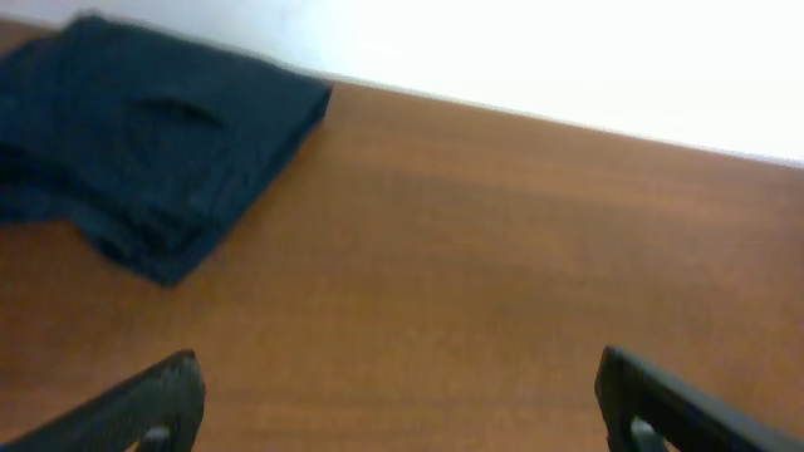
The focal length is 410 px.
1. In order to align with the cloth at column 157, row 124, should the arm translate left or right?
Left.
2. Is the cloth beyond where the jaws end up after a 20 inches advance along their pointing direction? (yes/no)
No.
